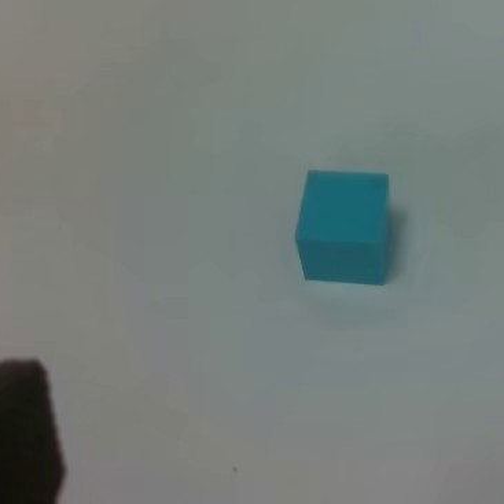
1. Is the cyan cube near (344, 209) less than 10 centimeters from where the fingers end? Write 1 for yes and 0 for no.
0
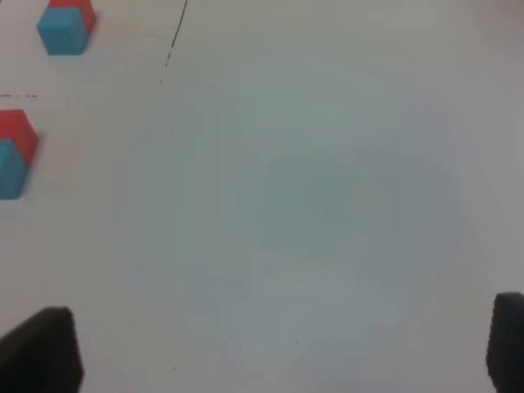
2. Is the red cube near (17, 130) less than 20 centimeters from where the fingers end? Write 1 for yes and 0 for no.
0
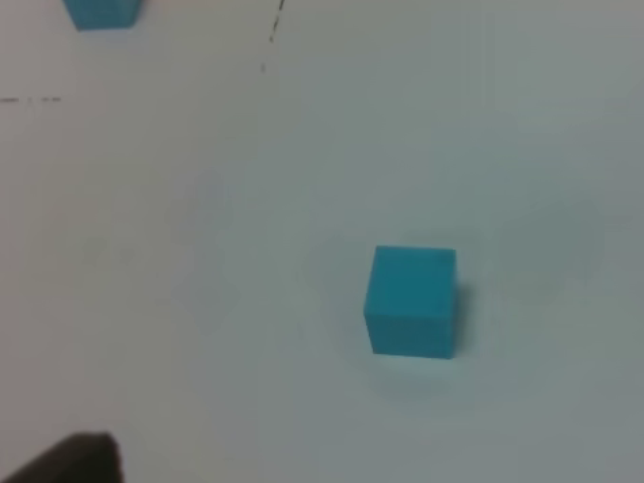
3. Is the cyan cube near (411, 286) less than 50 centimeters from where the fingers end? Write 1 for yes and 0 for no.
1
